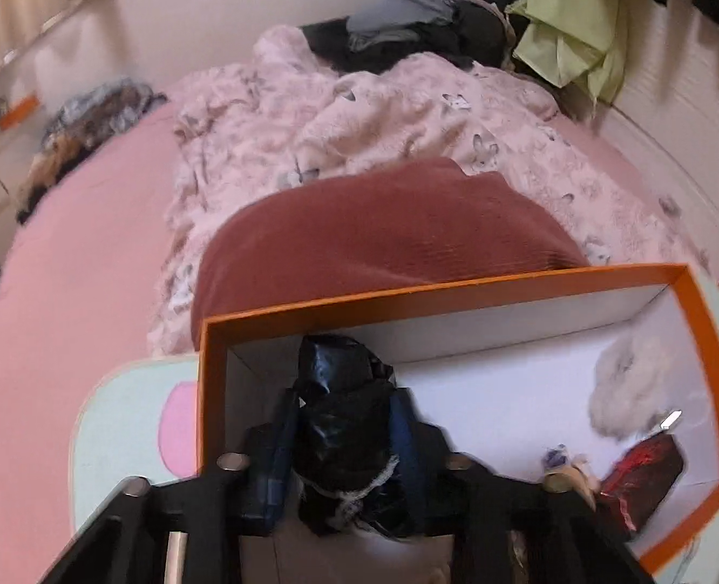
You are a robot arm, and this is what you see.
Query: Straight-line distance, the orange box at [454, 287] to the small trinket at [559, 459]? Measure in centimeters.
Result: approx. 10.7 centimeters
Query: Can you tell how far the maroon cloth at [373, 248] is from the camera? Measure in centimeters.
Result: approx. 18.7 centimeters
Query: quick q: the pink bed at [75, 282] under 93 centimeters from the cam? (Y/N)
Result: Y
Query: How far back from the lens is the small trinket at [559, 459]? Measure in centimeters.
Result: approx. 12.5 centimeters
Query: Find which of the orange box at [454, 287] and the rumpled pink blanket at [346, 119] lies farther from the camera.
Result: the rumpled pink blanket
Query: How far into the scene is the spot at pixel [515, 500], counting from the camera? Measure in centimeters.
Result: approx. 6.1 centimeters
